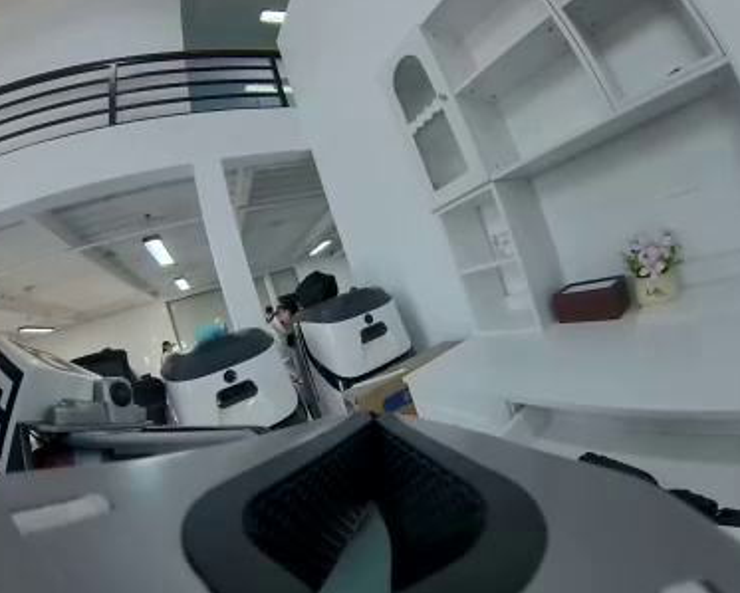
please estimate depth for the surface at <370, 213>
187.9 centimetres
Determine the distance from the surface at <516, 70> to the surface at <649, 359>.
89.0 centimetres
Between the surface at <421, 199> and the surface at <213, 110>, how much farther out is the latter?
56.6 centimetres
